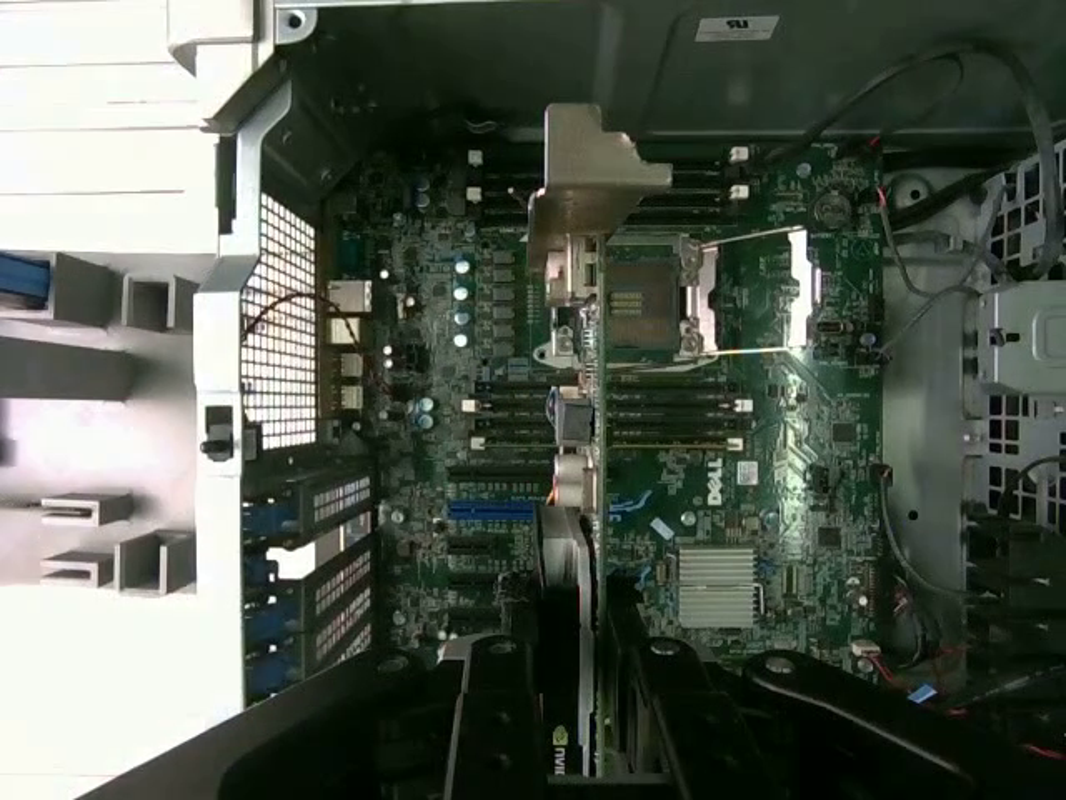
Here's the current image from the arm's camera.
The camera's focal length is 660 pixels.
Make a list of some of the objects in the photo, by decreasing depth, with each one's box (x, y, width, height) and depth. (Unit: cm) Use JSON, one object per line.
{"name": "black RAM slot", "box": [475, 402, 73, 23], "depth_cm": 37.2}
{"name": "black RAM slot", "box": [476, 390, 72, 28], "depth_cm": 37.1}
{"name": "black RAM slot", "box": [480, 200, 253, 28], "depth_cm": 37.1}
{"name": "black RAM slot", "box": [473, 415, 78, 23], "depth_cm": 37.1}
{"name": "blue expansion slot", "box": [448, 500, 87, 23], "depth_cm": 37.0}
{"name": "green motherboard", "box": [333, 147, 550, 523], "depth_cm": 36.7}
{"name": "black RAM slot", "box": [608, 407, 143, 23], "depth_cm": 36.7}
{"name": "black RAM slot", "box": [608, 428, 127, 20], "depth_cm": 36.6}
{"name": "black RAM slot", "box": [636, 190, 85, 25], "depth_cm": 36.5}
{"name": "silver heat sink", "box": [678, 545, 77, 83], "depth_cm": 36.4}
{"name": "blue expansion slot", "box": [243, 600, 55, 47], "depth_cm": 26.4}
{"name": "blue expansion slot", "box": [245, 652, 56, 46], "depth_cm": 25.7}

